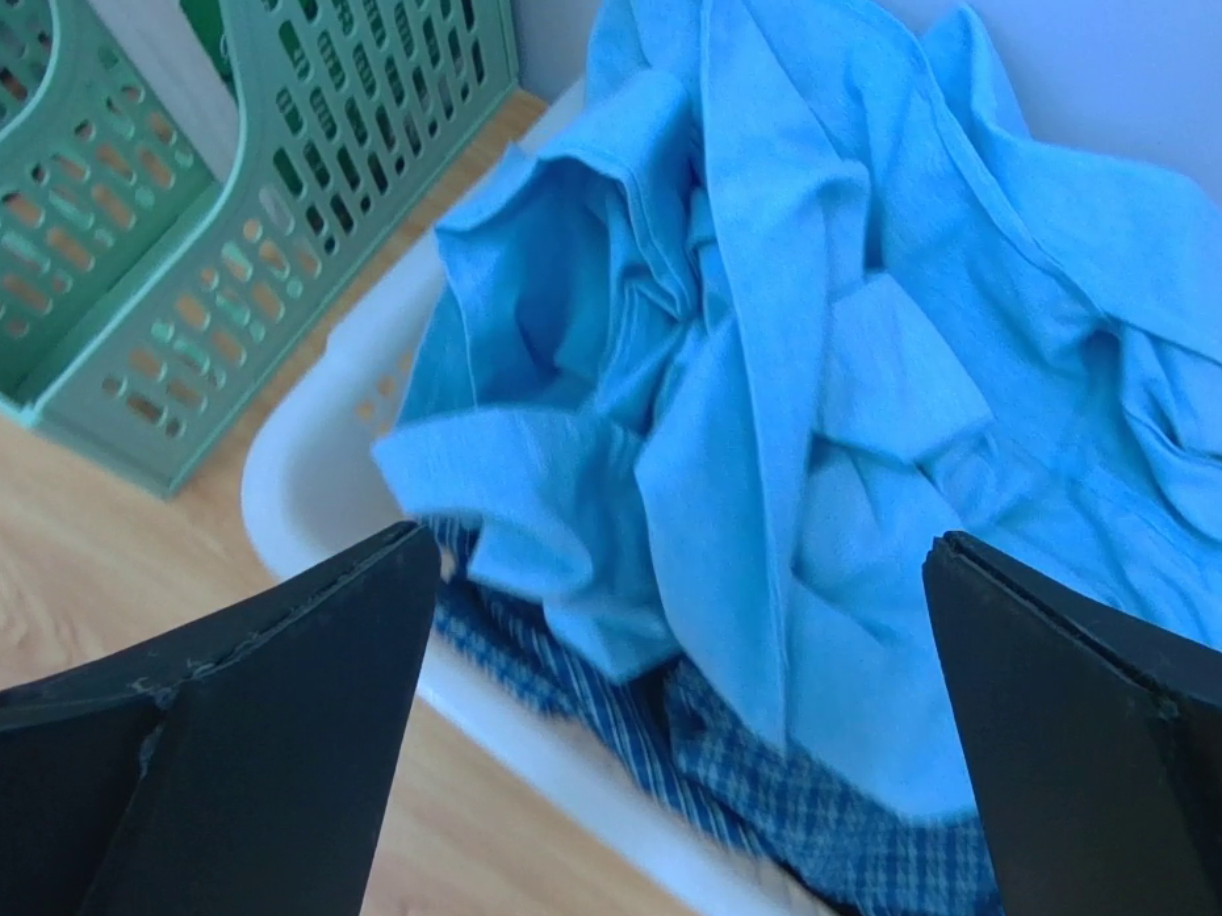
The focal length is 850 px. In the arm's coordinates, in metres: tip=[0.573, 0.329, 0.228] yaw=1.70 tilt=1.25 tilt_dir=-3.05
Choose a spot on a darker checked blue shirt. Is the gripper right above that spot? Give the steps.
Darker checked blue shirt: at (842, 815)
Going straight down, the gripper lands at: (650, 639)
Error right in the picture ≈ 0.052 m
Error up in the picture ≈ -0.046 m
Picture right, in the arm's axes = (cos(yaw), sin(yaw)) = (cos(1.70), sin(1.70)) = (-0.129, 0.992)
Picture up, in the arm's axes = (-sin(yaw), cos(yaw)) = (-0.992, -0.129)
Move = error right * picture right + error up * picture up = 0.052 * (-0.129, 0.992) + (-0.046) * (-0.992, -0.129) = (0.039, 0.058) m
New position = tip + move = (0.573, 0.329) + (0.039, 0.058) = (0.612, 0.387) m
Distance to move = sqrt(0.039^2 + 0.058^2) = 0.070 m
Lined up (within 0.02 m)? 0.070 >= 0.02, so no
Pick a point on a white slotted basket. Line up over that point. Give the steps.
White slotted basket: at (309, 461)
Going straight down, the gripper lands at: (650, 639)
Error right in the picture ≈ -0.103 m
Error up in the picture ≈ 0.052 m
Picture right, in the arm's axes = (cos(yaw), sin(yaw)) = (cos(1.70), sin(1.70)) = (-0.129, 0.992)
Picture up, in the arm's axes = (-sin(yaw), cos(yaw)) = (-0.992, -0.129)
Move = error right * picture right + error up * picture up = -0.103 * (-0.129, 0.992) + 0.052 * (-0.992, -0.129) = (-0.038, -0.109) m
New position = tip + move = (0.573, 0.329) + (-0.038, -0.109) = (0.535, 0.220) m
Distance to move = sqrt((-0.038)^2 + (-0.109)^2) = 0.115 m
Lined up before the move (within 0.02 m)? 0.115 >= 0.02, so no
